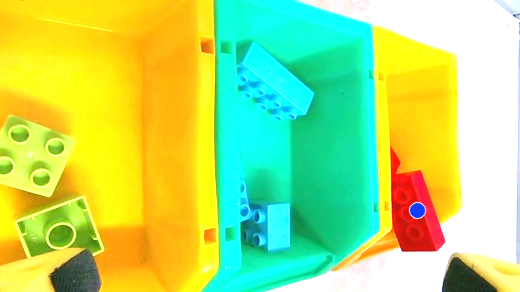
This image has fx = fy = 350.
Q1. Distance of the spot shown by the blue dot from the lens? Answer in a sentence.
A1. The spot shown by the blue dot appears at a camera distance of 28.5 centimetres.

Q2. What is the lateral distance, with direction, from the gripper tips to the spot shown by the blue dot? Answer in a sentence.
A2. Seen from the wrist camera, the spot shown by the blue dot is offset from the fingertips by 12.0 centimetres to the right.

